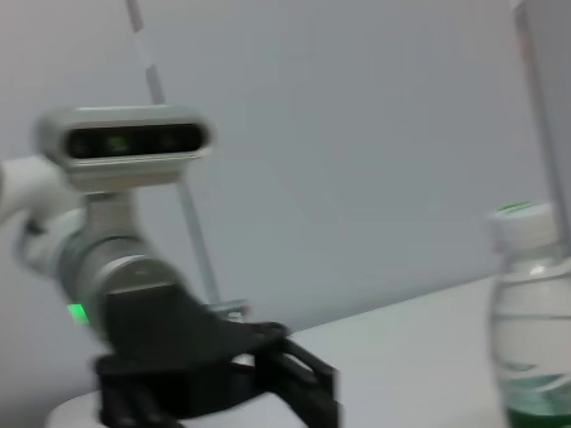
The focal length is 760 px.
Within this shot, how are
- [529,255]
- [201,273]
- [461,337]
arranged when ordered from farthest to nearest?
1. [201,273]
2. [461,337]
3. [529,255]

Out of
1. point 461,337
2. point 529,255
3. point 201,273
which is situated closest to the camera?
point 529,255

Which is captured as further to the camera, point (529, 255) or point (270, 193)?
point (270, 193)

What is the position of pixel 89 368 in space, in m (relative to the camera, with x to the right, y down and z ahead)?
(-0.208, 0.163, 0.812)

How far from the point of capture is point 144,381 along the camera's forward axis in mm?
343

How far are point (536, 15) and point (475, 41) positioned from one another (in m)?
0.065

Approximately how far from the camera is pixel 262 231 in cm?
82.6

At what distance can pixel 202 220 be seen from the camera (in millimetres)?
813

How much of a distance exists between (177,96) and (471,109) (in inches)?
12.68

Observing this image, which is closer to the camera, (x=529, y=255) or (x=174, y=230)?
(x=529, y=255)

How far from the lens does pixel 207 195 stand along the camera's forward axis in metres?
0.809

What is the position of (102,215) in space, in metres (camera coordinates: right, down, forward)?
(-0.101, 0.001, 0.424)

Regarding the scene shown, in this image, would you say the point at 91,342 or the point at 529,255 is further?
the point at 91,342

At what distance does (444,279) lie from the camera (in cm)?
87.1

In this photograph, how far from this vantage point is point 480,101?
2.778ft

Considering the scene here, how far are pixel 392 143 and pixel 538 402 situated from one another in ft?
1.622

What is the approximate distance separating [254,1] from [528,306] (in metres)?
0.512

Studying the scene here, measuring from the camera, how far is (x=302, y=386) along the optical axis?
0.361m

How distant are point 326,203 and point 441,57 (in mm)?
201

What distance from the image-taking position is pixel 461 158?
0.853 meters

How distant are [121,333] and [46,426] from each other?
505 millimetres

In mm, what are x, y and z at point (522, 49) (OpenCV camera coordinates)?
(259, -180, 844)

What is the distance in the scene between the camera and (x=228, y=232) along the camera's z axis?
82.0 cm
